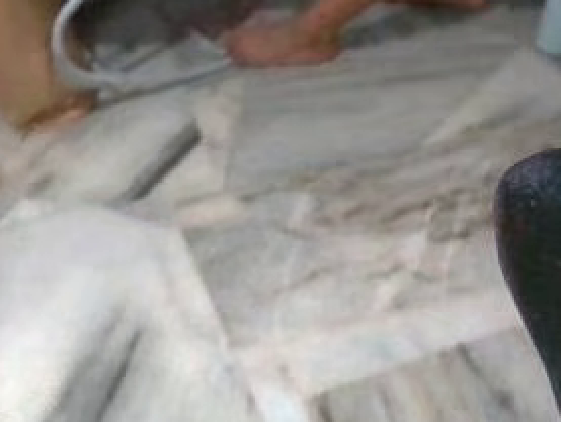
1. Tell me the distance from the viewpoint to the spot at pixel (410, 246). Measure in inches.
47.1 inches.
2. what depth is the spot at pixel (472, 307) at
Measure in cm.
111.0 centimeters.
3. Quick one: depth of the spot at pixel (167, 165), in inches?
53.9 inches.
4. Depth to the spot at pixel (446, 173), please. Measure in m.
1.304 meters.
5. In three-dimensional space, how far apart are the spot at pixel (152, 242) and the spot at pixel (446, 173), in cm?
46.1 centimeters.
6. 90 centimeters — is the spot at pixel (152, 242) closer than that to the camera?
No.
